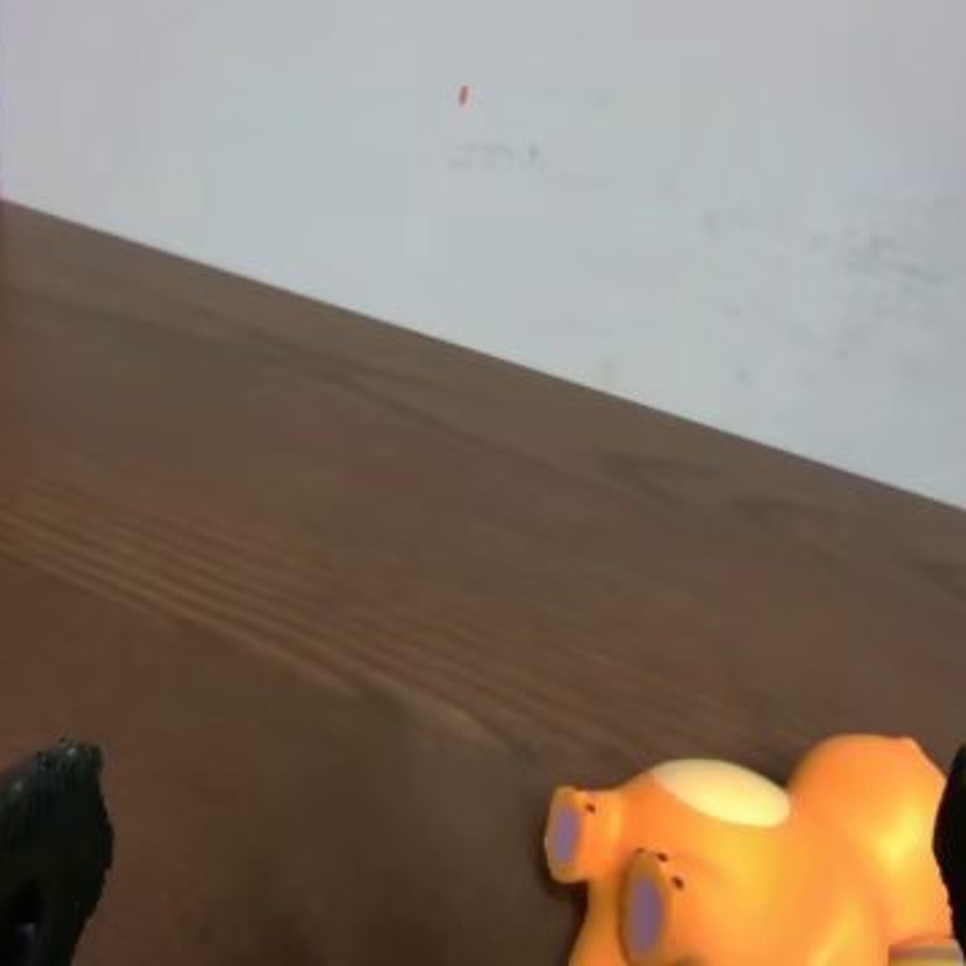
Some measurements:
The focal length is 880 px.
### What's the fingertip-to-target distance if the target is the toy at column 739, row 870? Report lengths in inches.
5.8in.

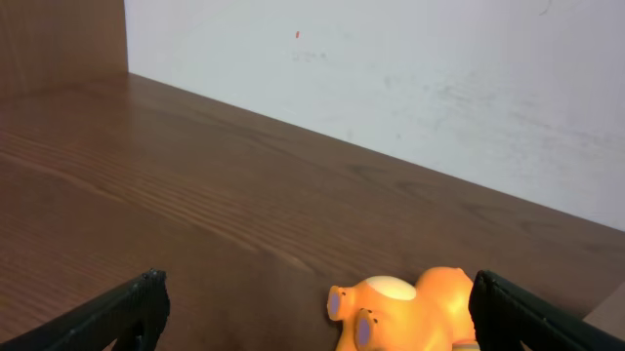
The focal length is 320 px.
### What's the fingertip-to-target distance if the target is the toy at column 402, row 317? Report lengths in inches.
5.9in.

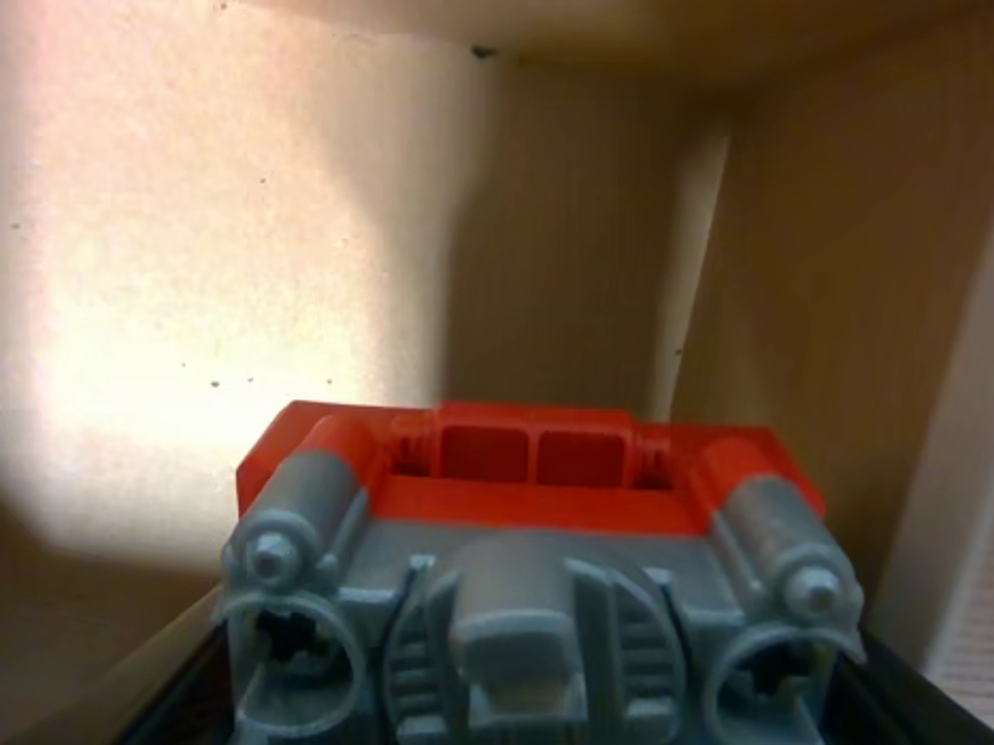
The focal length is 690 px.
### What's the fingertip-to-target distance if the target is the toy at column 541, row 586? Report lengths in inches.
1.4in.

